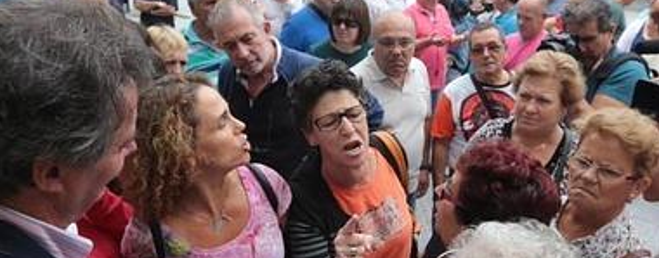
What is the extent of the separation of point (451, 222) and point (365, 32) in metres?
2.64

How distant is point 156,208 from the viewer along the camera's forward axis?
176 cm

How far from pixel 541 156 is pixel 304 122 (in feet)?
3.59

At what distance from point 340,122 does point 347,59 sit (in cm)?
201

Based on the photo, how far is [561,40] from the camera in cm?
379

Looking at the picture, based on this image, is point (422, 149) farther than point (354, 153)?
Yes

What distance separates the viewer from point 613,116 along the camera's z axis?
1943 millimetres

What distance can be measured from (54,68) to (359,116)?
141 centimetres

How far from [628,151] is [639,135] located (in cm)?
6

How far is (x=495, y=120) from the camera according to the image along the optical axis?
2955 millimetres

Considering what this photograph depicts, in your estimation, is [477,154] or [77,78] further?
[477,154]

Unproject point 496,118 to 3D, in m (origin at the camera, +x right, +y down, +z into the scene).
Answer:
(0.90, -0.05, 3.14)

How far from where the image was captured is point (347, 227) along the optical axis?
5.79ft

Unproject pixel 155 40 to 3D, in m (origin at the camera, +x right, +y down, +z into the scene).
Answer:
(-0.91, -0.46, 3.12)

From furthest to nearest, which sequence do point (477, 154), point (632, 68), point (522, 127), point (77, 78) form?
point (632, 68), point (522, 127), point (477, 154), point (77, 78)

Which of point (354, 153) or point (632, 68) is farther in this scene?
point (632, 68)

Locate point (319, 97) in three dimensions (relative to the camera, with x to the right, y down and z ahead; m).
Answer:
(-0.03, -0.12, 2.24)

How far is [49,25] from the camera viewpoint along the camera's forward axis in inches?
37.9

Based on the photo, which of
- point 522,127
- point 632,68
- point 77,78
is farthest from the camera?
point 632,68

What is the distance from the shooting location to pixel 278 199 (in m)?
2.06

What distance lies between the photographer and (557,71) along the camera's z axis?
265cm

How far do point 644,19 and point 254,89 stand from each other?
4291 mm

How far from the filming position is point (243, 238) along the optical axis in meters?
1.85
